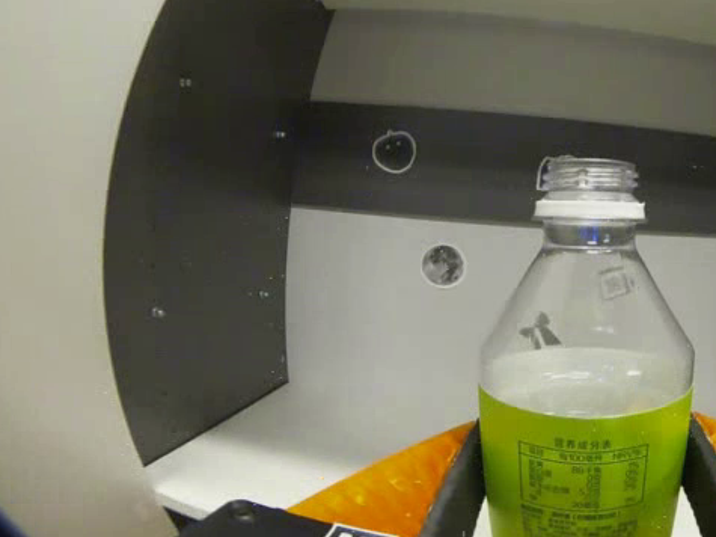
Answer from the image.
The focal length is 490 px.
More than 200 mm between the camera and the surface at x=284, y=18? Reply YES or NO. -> YES
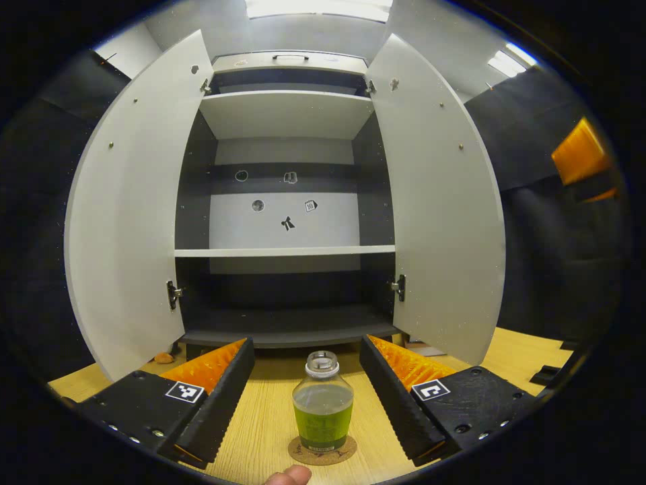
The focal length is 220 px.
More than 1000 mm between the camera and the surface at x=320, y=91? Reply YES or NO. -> NO
